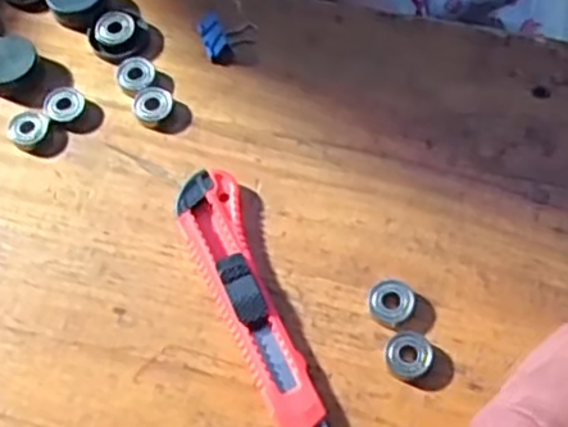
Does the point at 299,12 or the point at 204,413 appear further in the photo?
the point at 299,12

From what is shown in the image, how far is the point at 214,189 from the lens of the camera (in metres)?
0.41

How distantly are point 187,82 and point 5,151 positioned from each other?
0.343ft

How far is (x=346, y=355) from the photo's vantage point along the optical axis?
36.9cm

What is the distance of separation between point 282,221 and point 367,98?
8.8 cm

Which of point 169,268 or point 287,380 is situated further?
point 169,268

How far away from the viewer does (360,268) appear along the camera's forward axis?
0.39 m

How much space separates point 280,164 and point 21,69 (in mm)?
154

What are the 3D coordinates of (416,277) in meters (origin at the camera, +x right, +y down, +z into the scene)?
(0.063, 0.031, 0.385)

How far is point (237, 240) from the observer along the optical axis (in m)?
0.39

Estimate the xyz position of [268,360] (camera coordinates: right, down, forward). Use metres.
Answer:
(-0.007, 0.067, 0.364)

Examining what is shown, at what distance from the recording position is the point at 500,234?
391 mm

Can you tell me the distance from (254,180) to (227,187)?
17 millimetres

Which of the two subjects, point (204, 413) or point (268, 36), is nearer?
point (204, 413)

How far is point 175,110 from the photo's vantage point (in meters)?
0.45

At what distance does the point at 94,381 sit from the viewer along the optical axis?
0.37m

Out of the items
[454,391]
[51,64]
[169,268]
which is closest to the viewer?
[454,391]

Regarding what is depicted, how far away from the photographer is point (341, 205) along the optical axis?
406 mm

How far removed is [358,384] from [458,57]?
19.4cm

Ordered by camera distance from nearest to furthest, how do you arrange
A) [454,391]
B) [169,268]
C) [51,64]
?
[454,391] → [169,268] → [51,64]

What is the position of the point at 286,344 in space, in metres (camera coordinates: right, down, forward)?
(0.001, 0.059, 0.366)

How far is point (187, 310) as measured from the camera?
0.39 metres

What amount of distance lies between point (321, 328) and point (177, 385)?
7.1cm
